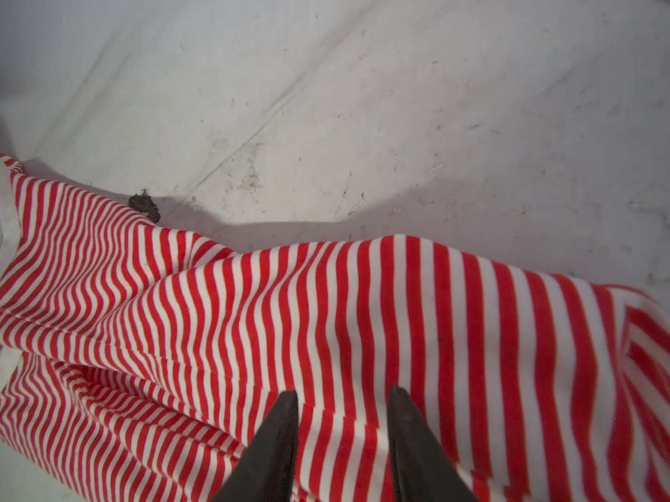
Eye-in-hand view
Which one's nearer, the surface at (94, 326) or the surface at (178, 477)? The surface at (178, 477)
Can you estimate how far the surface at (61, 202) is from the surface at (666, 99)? 13.4 inches
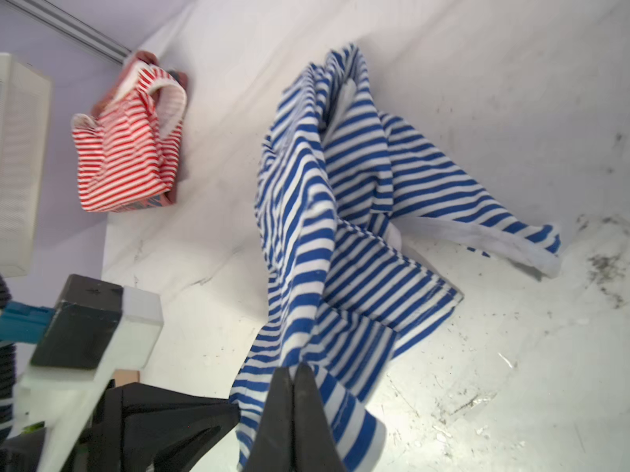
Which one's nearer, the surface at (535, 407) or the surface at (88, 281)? The surface at (88, 281)
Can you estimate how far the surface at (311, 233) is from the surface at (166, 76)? 16.2 inches
